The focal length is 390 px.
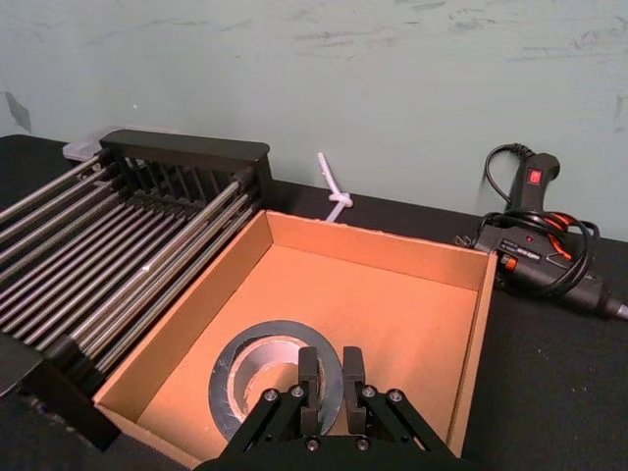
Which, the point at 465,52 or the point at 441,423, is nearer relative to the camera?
the point at 441,423

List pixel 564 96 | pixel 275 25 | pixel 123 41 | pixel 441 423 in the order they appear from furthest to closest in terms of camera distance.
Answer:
pixel 123 41
pixel 275 25
pixel 564 96
pixel 441 423

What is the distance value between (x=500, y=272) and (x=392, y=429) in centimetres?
19.6

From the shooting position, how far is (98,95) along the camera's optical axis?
55.3 centimetres

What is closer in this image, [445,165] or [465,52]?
[465,52]

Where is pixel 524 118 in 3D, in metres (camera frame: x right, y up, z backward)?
(0.169, 0.099, -0.310)

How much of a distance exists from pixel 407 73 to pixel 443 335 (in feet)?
0.718

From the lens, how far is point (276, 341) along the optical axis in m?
0.187

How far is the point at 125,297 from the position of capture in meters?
0.243

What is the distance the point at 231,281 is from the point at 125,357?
10.1 cm

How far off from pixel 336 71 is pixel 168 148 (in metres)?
0.178

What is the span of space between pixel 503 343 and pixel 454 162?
17.4 cm

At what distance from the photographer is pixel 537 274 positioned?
275 millimetres

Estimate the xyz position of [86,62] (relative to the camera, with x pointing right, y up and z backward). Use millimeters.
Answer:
(-311, 242, -518)

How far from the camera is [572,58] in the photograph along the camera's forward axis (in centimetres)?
27.1

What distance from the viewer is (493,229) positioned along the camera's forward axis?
29.4cm

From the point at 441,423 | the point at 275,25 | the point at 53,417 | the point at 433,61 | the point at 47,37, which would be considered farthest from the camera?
the point at 47,37

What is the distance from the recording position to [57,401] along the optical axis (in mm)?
208

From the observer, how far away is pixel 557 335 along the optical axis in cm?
26.4

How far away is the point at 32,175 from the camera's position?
59.6 cm

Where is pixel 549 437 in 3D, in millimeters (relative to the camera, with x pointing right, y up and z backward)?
(132, -111, -216)

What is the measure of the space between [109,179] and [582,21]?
452mm

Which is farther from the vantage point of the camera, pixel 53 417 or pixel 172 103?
pixel 172 103
